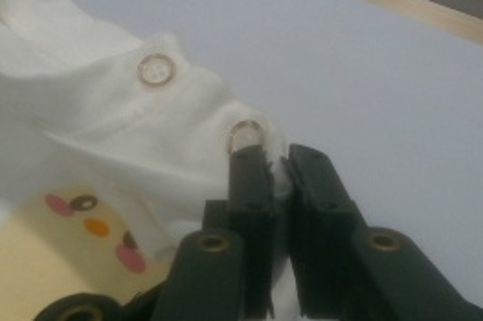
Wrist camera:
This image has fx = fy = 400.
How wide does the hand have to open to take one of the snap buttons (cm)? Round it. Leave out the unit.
1
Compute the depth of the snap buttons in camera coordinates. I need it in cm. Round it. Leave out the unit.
12
